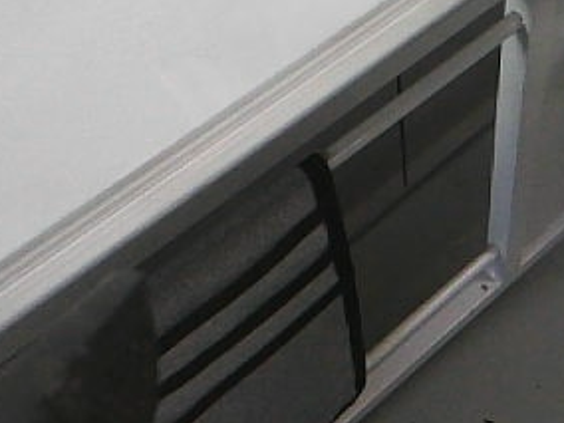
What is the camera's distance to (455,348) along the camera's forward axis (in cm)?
117.0

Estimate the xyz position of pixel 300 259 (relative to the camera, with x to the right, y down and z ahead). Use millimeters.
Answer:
(10, 23, 499)

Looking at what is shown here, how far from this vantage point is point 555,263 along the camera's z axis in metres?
1.206

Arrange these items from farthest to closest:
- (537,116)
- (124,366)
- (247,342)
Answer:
1. (537,116)
2. (247,342)
3. (124,366)

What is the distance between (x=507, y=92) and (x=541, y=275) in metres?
0.684

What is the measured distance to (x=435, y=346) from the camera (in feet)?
2.439

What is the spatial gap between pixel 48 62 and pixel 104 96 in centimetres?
2.1

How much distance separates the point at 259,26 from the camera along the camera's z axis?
1.126 ft

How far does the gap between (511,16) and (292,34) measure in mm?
187

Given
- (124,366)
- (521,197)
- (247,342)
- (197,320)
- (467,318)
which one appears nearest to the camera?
(124,366)

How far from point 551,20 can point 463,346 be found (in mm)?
707

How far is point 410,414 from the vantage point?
1.140m

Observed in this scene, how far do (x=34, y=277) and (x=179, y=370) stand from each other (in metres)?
0.174

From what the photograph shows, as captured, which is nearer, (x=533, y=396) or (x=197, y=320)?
(x=197, y=320)

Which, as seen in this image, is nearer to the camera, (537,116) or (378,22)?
(378,22)

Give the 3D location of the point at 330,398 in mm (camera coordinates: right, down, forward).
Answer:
(32, 118, 652)

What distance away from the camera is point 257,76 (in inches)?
13.74

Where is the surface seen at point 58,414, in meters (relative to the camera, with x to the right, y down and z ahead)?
(-0.019, 0.017, 0.090)

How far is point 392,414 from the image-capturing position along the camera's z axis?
44.97 inches

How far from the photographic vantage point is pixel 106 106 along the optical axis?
0.328 meters

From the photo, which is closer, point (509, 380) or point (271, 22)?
point (271, 22)

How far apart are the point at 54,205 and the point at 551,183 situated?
463 mm

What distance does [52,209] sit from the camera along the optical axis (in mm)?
330
